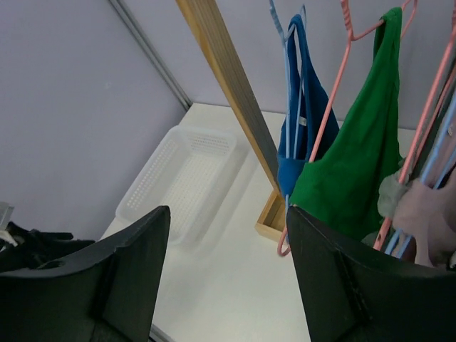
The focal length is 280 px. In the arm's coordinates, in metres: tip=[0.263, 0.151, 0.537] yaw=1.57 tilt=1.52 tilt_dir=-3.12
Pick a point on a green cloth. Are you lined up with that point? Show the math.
Green cloth: at (336, 189)
Spot straight below the gripper: (329, 335)
Error right in the image ≈ 0.065 m
Error up in the image ≈ 0.101 m
Image right, in the arm's axes = (cos(yaw), sin(yaw)) = (cos(1.57), sin(1.57)) = (0.001, 1.000)
Image up, in the arm's axes = (-sin(yaw), cos(yaw)) = (-1.000, 0.001)
Move = error right · image right + error up · image up = 0.065 · (0.001, 1.000) + 0.101 · (-1.000, 0.001) = (-0.101, 0.065) m
Goal = tip + move = (0.263, 0.151) + (-0.101, 0.065) = (0.162, 0.216) m
Length of the move = √((-0.101)² + 0.065²) = 0.120 m
Lined up (within 0.02 m)? 0.120 ≥ 0.02, so no
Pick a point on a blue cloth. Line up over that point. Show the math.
Blue cloth: at (314, 101)
Spot straight below the gripper: (329, 335)
Error right in the image ≈ 0.069 m, after correcting for the viewing angle (in raw pixels, the point is left of the landing spot)
Error up in the image ≈ 0.263 m
Image right, in the arm's axes = (cos(yaw), sin(yaw)) = (cos(1.57), sin(1.57)) = (0.001, 1.000)
Image up, in the arm's axes = (-sin(yaw), cos(yaw)) = (-1.000, 0.001)
Move = error right · image right + error up · image up = 0.069 · (0.001, 1.000) + 0.263 · (-1.000, 0.001) = (-0.263, 0.069) m
Goal = tip + move = (0.263, 0.151) + (-0.263, 0.069) = (0.000, 0.220) m
Length of the move = √((-0.263)² + 0.069²) = 0.272 m
Lined up before the move (within 0.02 m)? 0.272 ≥ 0.02, so no
